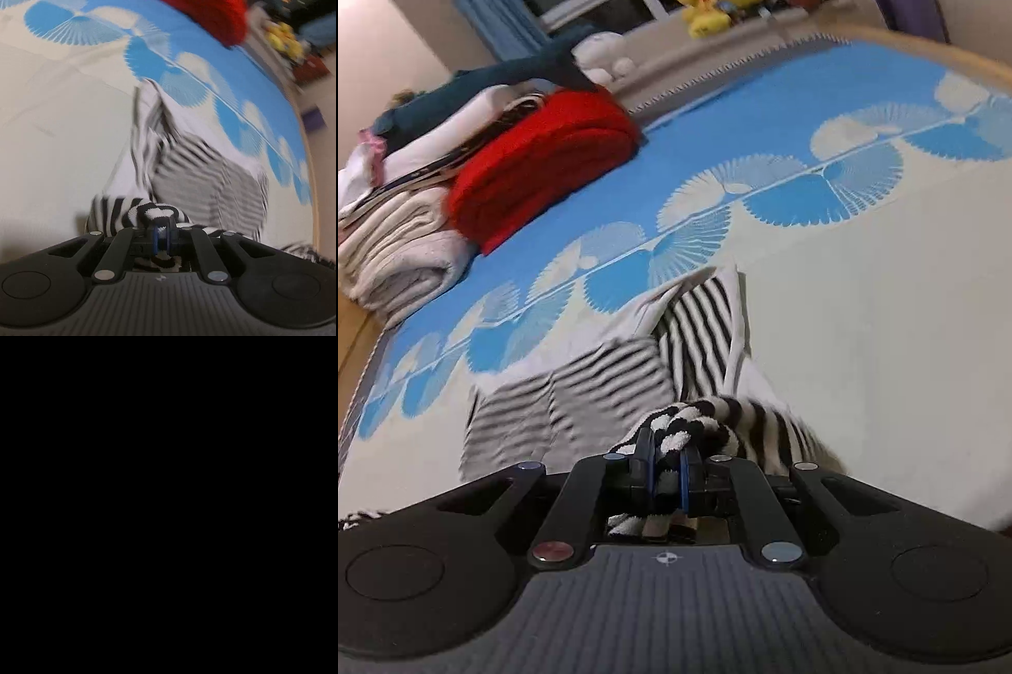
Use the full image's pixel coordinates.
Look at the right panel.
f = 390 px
Prompt: Tell me if the bed at x=905, y=338 is nearer to the camera than 0.19 meters. (Y/N)
Response: N.

Prompt: Tell me if the red blanket at x=542, y=161 is nearer to the camera than 0.45 meters. (Y/N)
Response: N.

Prompt: Tell me if the spot at pixel x=864, y=165 is nearer to the camera than 1 meter. (Y/N)
Response: Y.

Prompt: Tell me if the spot at pixel x=890, y=163 is nearer to the camera than 0.3 meters. (Y/N)
Response: N.

